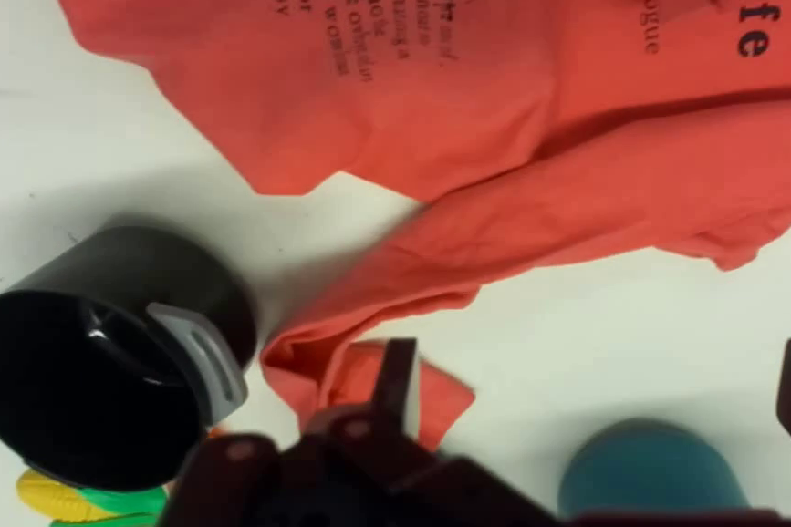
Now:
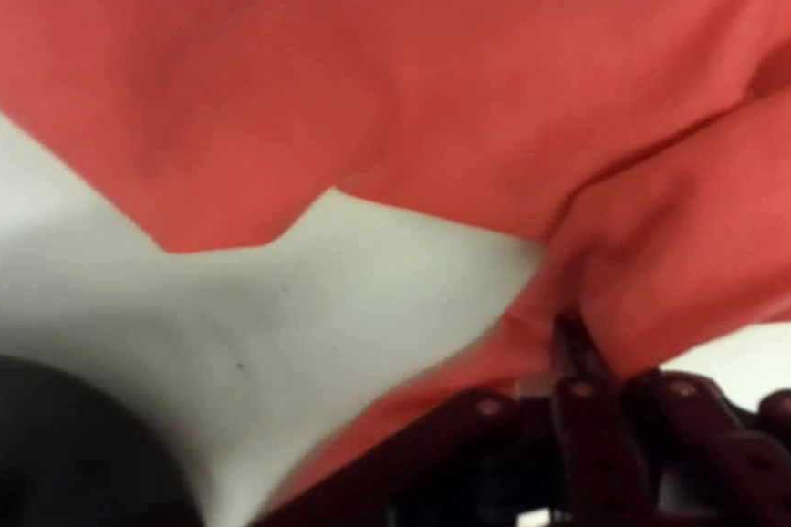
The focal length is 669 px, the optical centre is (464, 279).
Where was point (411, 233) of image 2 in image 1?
[372, 190]
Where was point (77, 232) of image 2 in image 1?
[201, 168]
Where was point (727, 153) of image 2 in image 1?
[520, 177]
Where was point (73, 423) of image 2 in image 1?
[196, 264]
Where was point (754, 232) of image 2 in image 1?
[529, 215]
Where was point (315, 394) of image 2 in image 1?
[315, 266]
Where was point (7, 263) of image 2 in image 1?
[163, 179]
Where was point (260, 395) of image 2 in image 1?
[286, 263]
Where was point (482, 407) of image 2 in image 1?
on the gripper
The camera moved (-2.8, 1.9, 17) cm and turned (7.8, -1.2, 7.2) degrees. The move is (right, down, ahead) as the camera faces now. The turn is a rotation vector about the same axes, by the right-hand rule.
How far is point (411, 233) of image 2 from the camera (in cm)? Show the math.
Same point in image 1: (372, 190)
Lens distortion: small
Without the rotation = (372, 190) rotated by (-7.8, 1.2, -7.2) degrees = (382, 293)
Parallax in y = 293 - 233 = 60 px
Pixels from centre = 293 - 279 = 14 px
Depth = (focal length * move down - pixels from centre * move ahead) / parallax = (669 * 1.9 - 14 * 17) / 60 = (1271.1 - 238) / 60 = 1033.1 / 60 = 17.2 cm
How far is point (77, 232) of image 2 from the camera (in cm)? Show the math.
Same point in image 1: (201, 168)
Lens distortion: small
Without the rotation = (201, 168) rotated by (-7.8, 1.2, -7.2) degrees = (214, 293)
Parallax in x = 214 - 77 = 137 px
Pixels from centre = 214 - 464 = -250 px
Depth = (focal length * move right - pixels from centre * move ahead) / parallax = (669 * (-2.8) - (-250) * 17) / 137 = (-1873.2 - (-4250)) / 137 = 2376.8 / 137 = 17.3 cm
